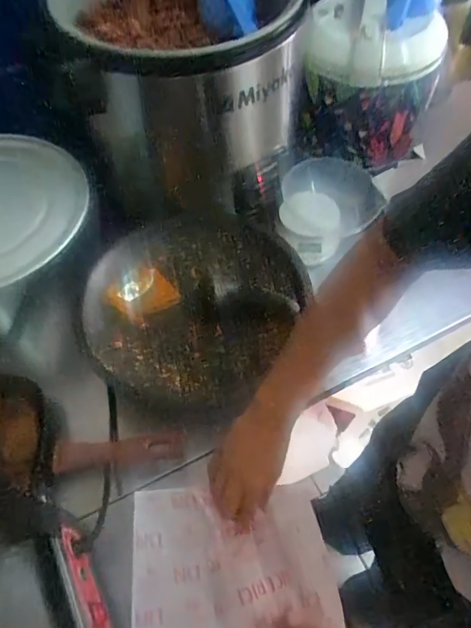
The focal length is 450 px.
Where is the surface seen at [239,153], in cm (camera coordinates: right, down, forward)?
(0.6, -24.1, 70.7)

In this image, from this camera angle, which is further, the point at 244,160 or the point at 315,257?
the point at 315,257

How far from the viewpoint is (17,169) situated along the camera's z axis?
78.7 centimetres

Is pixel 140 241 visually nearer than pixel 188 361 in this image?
No

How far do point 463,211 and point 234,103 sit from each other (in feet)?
1.185

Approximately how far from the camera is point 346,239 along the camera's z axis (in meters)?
0.808

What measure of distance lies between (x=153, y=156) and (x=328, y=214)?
340 millimetres

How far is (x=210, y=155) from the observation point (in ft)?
2.236

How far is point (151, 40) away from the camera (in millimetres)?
750

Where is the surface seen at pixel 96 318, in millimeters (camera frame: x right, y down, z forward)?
(-201, 7, 661)

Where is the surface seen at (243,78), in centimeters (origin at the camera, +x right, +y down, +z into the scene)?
(1.0, -30.7, 62.0)

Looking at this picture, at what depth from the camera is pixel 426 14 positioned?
0.769 m

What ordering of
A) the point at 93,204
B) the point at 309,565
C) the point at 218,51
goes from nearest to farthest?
the point at 309,565, the point at 218,51, the point at 93,204

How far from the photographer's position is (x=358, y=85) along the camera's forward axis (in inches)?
30.57

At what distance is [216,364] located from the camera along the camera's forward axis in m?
0.657

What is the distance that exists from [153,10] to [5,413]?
24.86 inches

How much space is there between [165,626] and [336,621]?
0.659 feet

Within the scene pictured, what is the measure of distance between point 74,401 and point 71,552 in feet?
0.794

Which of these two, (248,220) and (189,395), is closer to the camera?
(189,395)

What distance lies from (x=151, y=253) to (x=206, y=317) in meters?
0.144

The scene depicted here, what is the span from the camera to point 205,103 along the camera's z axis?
0.620m

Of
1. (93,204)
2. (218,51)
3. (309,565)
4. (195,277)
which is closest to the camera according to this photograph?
(309,565)

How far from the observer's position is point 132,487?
603 mm
